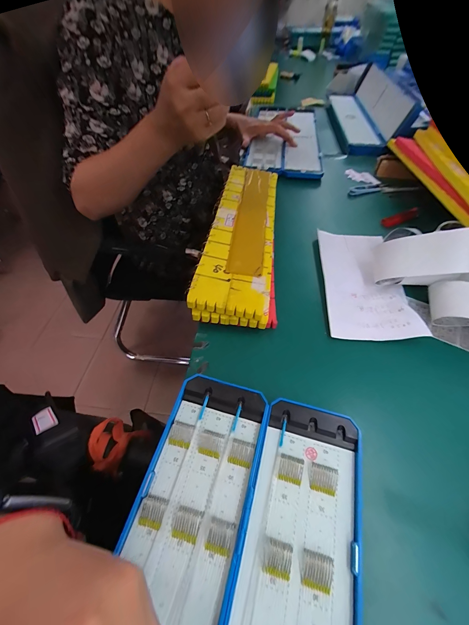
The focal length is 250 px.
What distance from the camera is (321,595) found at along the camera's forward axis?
177 mm

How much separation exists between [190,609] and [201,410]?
13.3 centimetres

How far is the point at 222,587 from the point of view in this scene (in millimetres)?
181

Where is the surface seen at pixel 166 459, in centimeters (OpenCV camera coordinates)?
(-6.1, 13.2, 22.6)

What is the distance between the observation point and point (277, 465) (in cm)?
22.2

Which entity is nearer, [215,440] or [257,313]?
[215,440]

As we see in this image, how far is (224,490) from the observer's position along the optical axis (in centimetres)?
21.4

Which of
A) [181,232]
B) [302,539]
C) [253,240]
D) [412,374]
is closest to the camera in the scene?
[302,539]

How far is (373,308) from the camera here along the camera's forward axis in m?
0.338

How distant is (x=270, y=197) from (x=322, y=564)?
46.4 centimetres

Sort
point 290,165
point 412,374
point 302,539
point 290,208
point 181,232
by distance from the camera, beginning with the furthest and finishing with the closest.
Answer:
point 181,232 → point 290,165 → point 290,208 → point 412,374 → point 302,539

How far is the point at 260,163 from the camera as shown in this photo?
57.8 cm

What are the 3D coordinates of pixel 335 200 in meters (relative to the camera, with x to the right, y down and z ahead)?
(0.217, -0.240, 0.540)

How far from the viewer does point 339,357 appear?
11.83 inches

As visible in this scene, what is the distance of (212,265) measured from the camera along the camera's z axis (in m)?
0.325

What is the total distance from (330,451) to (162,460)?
0.153 metres

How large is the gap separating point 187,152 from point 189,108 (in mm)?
287

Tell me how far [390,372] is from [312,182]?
1.458 feet

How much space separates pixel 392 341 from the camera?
0.299 metres

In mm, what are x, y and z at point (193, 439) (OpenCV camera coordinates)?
(-38, 118, 235)

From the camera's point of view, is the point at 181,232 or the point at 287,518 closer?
the point at 287,518

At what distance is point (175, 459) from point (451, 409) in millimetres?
289

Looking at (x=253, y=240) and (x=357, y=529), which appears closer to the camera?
(x=357, y=529)
